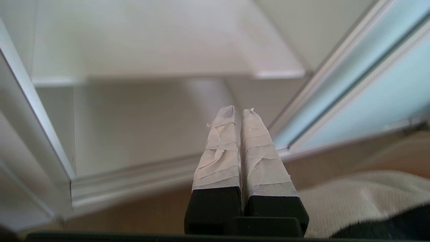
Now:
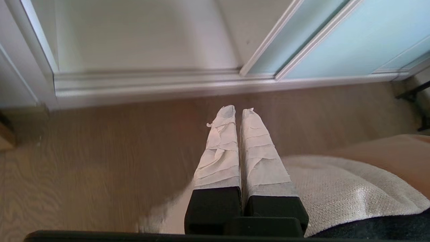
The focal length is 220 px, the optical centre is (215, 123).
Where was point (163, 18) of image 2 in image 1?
[174, 100]
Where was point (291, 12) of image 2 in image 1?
[307, 99]
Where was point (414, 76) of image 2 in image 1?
[425, 123]
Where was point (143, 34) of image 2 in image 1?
[157, 119]
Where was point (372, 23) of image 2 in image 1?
[383, 93]
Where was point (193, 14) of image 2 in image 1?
[203, 91]
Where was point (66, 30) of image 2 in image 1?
[82, 128]
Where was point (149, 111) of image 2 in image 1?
[168, 203]
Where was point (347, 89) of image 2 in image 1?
[364, 146]
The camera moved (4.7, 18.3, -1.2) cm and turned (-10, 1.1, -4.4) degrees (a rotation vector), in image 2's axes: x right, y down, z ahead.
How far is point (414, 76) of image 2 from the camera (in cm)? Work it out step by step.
In image 1: (425, 123)
Lens distortion: small
With the camera's turn undone = (425, 123) rotated by (10, -1.1, 4.4) degrees = (420, 101)
Shift in y = 101 − 76 = 25 px
Pixels from centre = 101 − 123 = -22 px
Depth = (focal length × move down − pixels from centre × move ahead) ÷ shift = (220 × 18.3 − (-22) × (-1.2)) ÷ 25 = (4026 − 26.4) ÷ 25 = 3999.6 ÷ 25 = 160.0 cm
